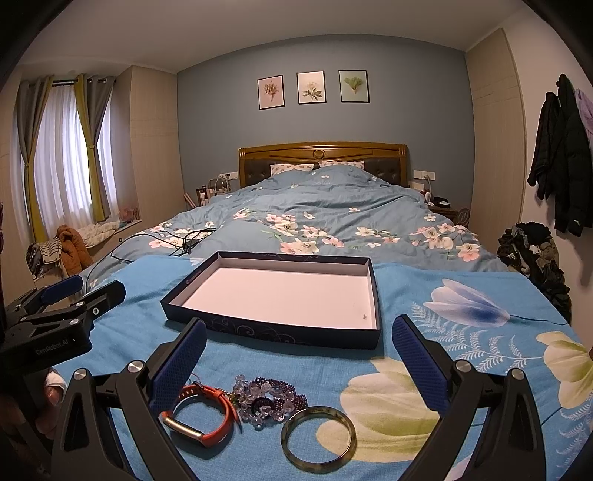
> quick q: point (326, 225) farther from cam than point (452, 326)?
Yes
> quick q: point (391, 261) farther from cam than point (307, 148)?
No
> quick q: point (181, 142) farther from cam than point (333, 136)?
Yes
